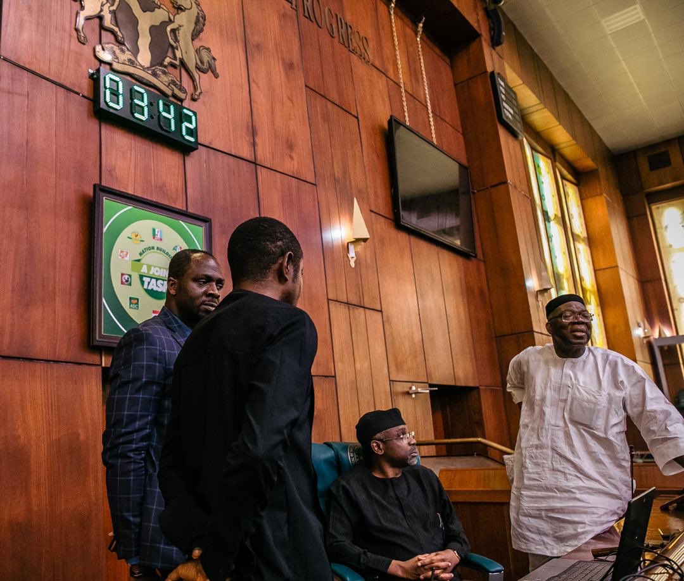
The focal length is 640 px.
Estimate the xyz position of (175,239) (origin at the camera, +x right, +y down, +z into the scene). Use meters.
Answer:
(-0.80, -0.25, 3.09)

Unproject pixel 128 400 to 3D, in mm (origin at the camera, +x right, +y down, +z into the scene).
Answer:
(-565, 293, 1696)

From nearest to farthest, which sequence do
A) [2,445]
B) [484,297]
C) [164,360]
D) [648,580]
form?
[648,580], [164,360], [2,445], [484,297]

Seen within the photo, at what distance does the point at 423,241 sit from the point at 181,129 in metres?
2.70

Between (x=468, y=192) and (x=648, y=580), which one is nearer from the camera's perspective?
(x=648, y=580)

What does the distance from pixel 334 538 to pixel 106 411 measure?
3.39 feet

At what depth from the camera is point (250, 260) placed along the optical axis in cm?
135

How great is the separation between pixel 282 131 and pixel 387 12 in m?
2.69

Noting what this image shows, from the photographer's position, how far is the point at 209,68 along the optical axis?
144 inches

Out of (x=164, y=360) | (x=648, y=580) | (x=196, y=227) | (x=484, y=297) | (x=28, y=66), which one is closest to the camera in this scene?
(x=648, y=580)

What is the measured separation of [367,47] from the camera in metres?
5.56

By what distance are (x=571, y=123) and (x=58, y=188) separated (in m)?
8.23

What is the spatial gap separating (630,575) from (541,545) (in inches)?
45.8

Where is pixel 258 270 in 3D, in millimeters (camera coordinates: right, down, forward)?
(-177, -42, 1350)

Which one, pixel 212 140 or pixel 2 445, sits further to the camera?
pixel 212 140

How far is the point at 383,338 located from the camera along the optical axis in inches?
181

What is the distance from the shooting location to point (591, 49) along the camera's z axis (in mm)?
8383

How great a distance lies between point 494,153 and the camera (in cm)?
661

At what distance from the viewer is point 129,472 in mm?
1655

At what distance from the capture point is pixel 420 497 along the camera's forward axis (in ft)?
8.30

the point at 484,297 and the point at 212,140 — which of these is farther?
the point at 484,297

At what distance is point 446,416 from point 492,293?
4.44ft

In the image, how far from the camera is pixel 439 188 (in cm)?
586
